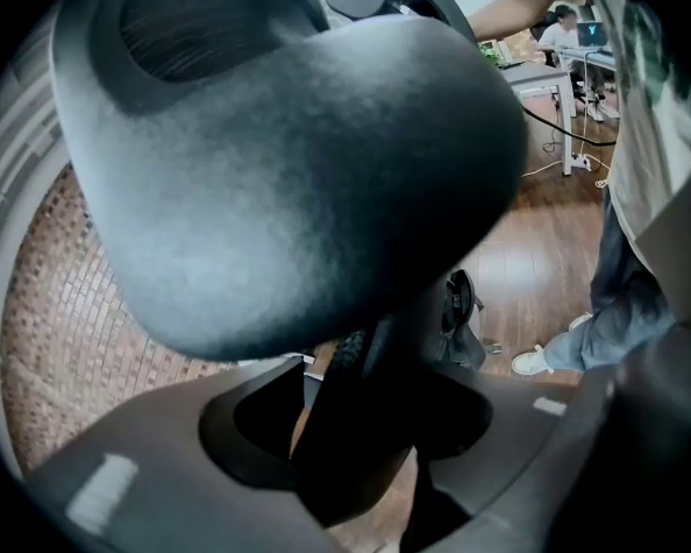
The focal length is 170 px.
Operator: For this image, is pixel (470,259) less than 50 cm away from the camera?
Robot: nope
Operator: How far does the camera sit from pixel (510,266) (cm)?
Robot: Approximately 81 cm.
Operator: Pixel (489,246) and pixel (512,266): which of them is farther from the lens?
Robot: I think pixel (489,246).
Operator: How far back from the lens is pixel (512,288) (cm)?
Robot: 76 cm.
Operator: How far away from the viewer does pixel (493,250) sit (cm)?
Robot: I'd say 91 cm.
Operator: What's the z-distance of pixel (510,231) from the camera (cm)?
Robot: 88 cm.
